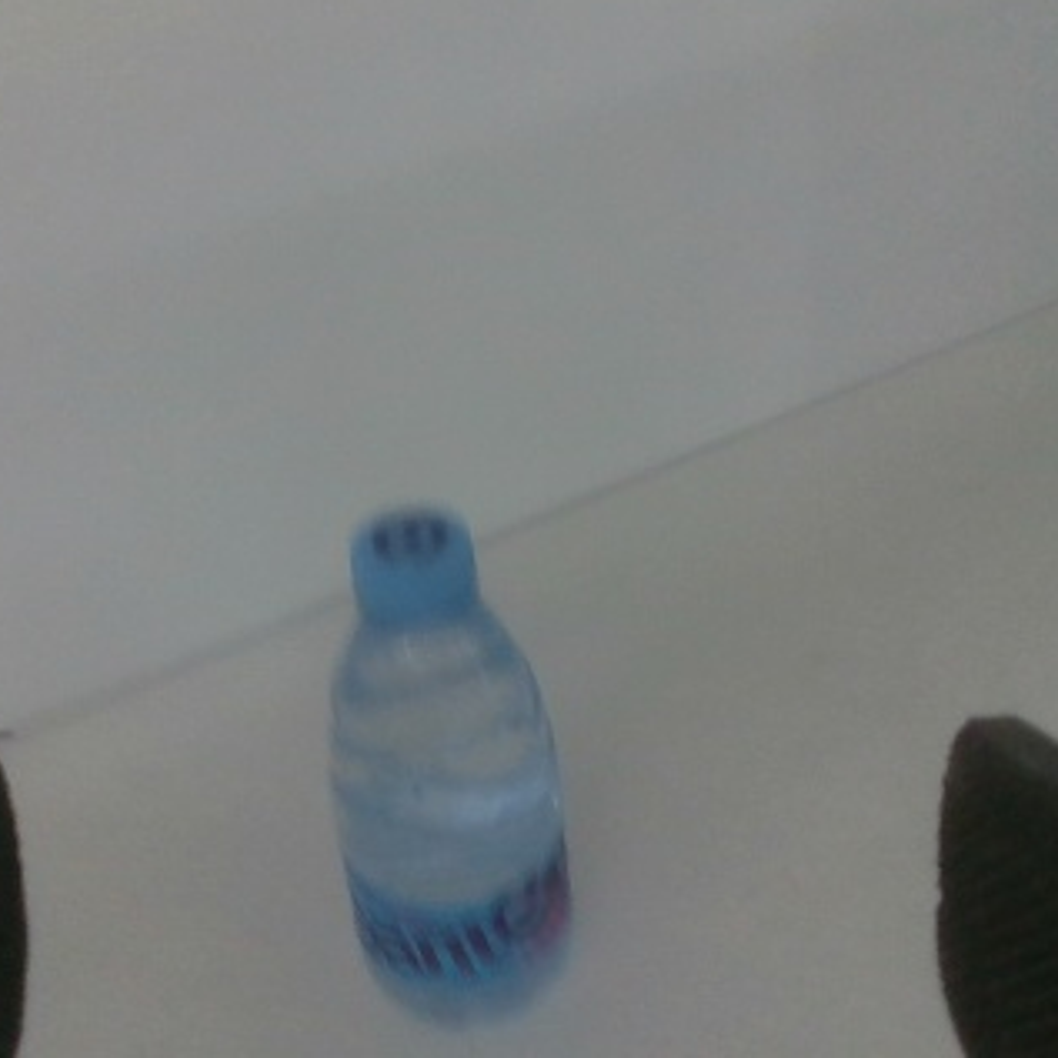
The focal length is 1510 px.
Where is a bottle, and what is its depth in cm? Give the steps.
Pixel: (445, 775)
Edges: (328, 777), (553, 743)
Apparent size = sqrt((553 - 328)^2 + (777 - 743)^2) = 228 px
Physical size: about 6.2 cm
Distance = focal length * physical size / apparent size = 1510 * 6.2 / 228 = 41.1 cm
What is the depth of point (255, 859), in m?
0.51
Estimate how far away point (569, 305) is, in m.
0.60
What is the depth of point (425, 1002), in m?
0.43
